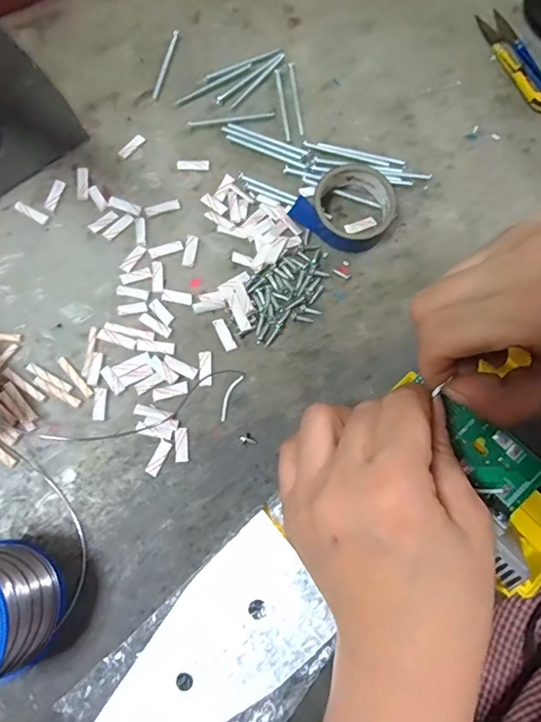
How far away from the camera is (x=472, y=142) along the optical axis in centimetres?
33.5

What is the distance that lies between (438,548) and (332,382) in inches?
5.20

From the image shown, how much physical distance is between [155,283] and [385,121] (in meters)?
0.20

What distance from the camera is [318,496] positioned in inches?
7.07

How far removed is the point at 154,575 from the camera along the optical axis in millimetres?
248

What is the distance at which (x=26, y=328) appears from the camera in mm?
284

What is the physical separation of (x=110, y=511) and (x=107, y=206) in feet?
0.63

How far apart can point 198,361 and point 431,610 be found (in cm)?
17.6

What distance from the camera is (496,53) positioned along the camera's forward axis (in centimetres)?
35.5

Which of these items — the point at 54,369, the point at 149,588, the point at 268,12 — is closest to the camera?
the point at 149,588

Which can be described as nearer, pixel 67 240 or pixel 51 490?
pixel 51 490

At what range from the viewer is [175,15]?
361mm

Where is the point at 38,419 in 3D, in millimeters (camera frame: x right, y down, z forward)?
(-134, 34, 269)

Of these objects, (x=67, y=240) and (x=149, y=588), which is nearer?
(x=149, y=588)

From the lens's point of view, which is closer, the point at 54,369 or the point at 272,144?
the point at 54,369

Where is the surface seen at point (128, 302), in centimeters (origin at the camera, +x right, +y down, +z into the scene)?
(-8.8, -3.6, 28.9)

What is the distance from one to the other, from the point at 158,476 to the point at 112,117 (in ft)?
0.83

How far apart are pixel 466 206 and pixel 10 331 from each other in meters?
0.31

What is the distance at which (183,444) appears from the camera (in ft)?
0.87

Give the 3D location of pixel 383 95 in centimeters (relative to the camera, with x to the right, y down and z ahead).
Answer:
(8.4, -19.7, 34.6)

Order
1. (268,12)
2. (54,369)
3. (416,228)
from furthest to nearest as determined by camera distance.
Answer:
(268,12) → (416,228) → (54,369)

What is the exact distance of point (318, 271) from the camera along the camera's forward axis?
0.30 metres

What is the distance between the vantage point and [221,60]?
0.35 metres
